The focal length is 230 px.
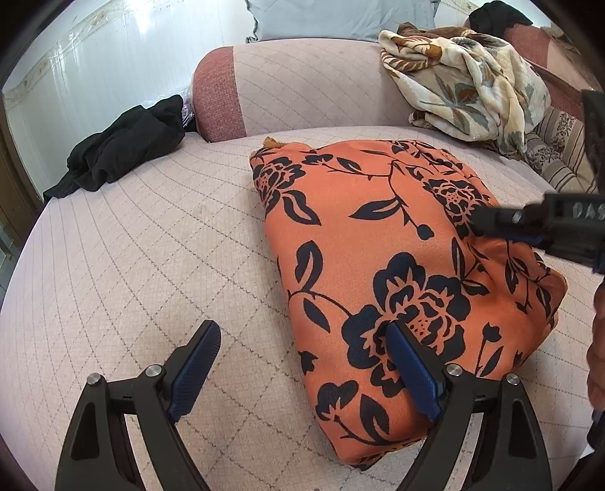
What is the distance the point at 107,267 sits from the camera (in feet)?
0.617

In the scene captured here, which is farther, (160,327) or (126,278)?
(126,278)

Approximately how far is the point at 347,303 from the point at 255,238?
0.392 ft

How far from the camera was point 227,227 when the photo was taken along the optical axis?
0.218 metres

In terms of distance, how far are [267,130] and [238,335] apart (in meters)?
0.416

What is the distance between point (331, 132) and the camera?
382 millimetres

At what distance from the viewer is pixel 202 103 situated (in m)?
0.364

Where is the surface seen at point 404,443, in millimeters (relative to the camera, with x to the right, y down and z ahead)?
(45, 81, 70)

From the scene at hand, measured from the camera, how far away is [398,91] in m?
0.386

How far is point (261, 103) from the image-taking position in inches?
14.86

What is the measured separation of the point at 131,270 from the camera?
0.185 meters

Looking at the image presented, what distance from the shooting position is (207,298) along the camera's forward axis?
0.168 metres

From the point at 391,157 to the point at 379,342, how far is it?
158 millimetres

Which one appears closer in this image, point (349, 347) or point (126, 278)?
point (349, 347)

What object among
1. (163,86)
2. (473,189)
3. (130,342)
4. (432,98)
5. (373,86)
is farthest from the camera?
(163,86)

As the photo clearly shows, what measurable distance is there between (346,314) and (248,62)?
0.491 m

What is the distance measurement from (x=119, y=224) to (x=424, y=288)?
1.112 feet

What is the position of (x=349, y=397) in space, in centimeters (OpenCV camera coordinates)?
(2.2, 6.2, 8.8)

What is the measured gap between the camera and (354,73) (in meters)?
0.364

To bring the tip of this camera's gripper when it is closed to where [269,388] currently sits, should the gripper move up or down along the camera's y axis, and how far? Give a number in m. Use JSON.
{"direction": "down", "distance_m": 0.045}

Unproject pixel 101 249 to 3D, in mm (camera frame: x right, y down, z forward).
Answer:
(-245, -11, 207)

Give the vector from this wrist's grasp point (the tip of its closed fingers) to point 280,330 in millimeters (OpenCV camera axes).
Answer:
(-13, 14, 21)

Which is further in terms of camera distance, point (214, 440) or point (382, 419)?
point (214, 440)

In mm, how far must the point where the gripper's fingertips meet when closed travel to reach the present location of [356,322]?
34

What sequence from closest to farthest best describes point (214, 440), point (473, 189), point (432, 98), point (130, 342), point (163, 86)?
point (214, 440) < point (130, 342) < point (473, 189) < point (432, 98) < point (163, 86)

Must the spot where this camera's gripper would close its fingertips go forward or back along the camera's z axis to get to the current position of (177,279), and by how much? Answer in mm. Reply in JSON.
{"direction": "forward", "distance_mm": 49}

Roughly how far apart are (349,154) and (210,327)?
171 mm
